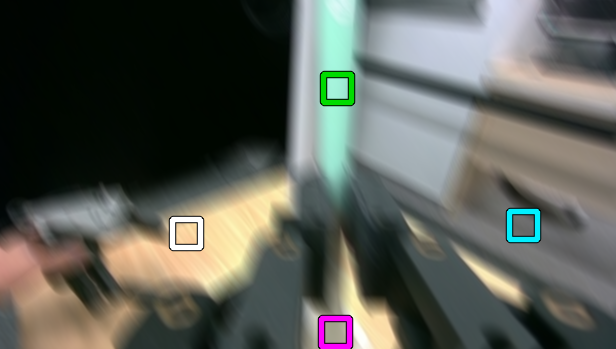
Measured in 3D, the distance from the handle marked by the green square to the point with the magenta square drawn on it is 0.1 m.
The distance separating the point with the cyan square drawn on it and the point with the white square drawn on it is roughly 1.6 m.
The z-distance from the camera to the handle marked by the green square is 0.1 m.
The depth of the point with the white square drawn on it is 0.6 m.
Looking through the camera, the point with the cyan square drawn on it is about 1.5 m away.
